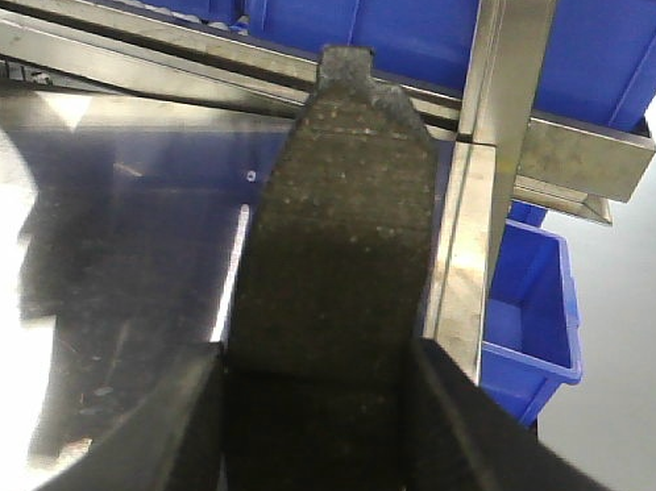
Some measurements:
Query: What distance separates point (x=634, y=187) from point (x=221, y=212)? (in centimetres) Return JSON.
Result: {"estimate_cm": 43.7}
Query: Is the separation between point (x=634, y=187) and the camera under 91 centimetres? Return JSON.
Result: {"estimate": true}
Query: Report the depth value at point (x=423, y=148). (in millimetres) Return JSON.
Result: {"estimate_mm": 113}
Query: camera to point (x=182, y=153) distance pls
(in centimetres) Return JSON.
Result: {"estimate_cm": 61.2}
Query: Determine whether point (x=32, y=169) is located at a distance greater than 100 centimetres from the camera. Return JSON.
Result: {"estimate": false}
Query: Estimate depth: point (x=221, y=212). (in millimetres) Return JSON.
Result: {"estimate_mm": 539}
